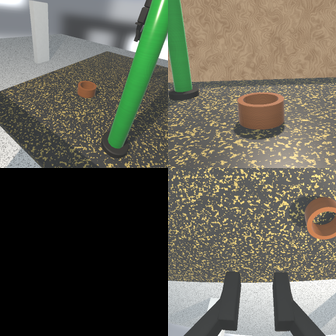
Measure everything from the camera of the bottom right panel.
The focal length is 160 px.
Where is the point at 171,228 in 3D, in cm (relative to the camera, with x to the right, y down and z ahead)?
(-27.5, -8.1, 49.3)

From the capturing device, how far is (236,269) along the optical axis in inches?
24.20

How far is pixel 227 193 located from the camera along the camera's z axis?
38.0cm

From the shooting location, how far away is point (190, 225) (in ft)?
1.558

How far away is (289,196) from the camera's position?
0.365m

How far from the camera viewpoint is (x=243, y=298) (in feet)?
7.779

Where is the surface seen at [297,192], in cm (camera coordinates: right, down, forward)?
(10.8, -14.2, 35.4)

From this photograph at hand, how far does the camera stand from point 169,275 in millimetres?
745

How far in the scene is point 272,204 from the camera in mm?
389

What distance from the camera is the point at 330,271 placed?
1.829ft

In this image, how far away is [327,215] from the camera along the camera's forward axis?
0.385 meters
